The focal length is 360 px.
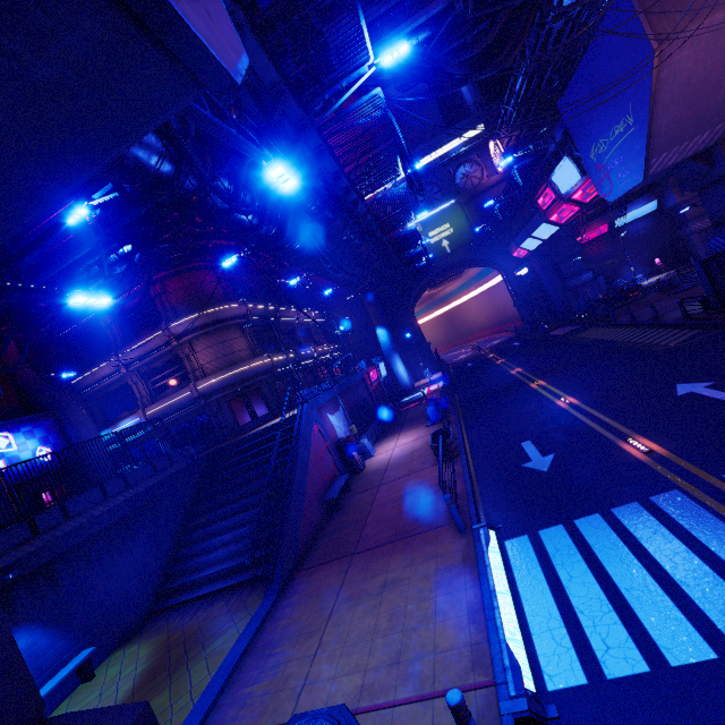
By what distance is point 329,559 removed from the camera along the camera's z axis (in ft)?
38.5

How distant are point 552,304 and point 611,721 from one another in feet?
146

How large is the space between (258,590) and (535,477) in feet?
31.0

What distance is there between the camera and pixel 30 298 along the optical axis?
5.73 metres

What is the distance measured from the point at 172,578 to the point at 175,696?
6985 millimetres

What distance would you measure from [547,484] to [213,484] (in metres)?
15.0

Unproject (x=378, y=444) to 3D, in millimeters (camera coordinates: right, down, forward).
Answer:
(1068, 5342, 23578)

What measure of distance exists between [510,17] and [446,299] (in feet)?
133

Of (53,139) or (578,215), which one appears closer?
(53,139)

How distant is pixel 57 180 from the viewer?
91.2 inches

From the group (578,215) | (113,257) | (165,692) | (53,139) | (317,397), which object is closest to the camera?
(53,139)

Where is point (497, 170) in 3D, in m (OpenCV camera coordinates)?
(16.66, -23.64, 44.62)

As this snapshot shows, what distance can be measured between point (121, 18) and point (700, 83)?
20.3 meters

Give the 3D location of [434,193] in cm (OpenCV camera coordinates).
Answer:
(934, -2199, 4706)

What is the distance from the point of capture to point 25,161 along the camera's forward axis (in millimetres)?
2096

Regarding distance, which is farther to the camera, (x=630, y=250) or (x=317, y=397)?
(x=630, y=250)

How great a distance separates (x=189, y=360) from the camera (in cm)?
2628

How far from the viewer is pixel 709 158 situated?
15914mm

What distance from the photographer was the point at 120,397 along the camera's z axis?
1110 inches

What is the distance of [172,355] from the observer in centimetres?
2666

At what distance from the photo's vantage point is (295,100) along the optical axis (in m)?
9.34

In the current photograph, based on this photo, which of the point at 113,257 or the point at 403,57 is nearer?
the point at 403,57

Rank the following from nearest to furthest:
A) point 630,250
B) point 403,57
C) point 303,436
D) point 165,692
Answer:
point 165,692 < point 403,57 < point 303,436 < point 630,250
